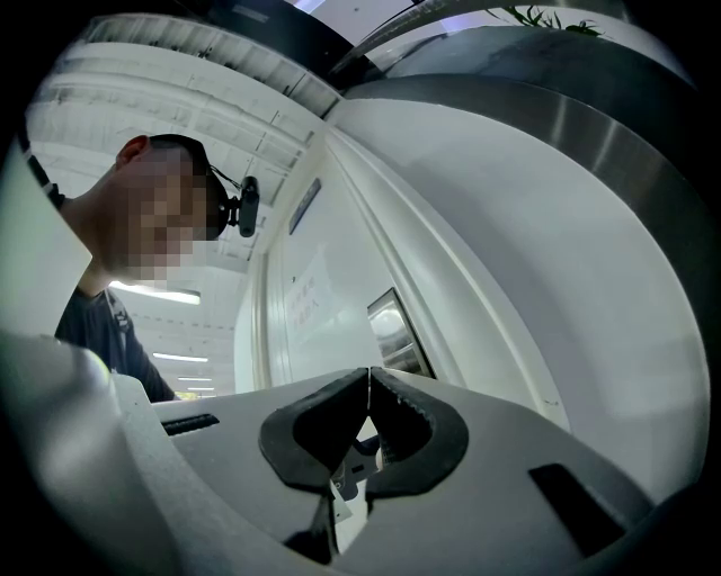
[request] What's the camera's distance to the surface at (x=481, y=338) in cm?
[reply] About 14.5 centimetres from the camera.
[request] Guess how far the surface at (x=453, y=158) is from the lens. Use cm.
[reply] Around 21.9 centimetres.
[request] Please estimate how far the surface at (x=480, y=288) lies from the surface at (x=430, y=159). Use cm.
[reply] The distance is about 25.1 centimetres.
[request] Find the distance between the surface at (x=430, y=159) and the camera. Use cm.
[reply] Somewhere near 25.1 centimetres.
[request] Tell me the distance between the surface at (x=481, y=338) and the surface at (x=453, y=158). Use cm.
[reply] Around 27.0 centimetres, point to point.
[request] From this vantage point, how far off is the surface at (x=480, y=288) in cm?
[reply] Looks like 14.5 centimetres.
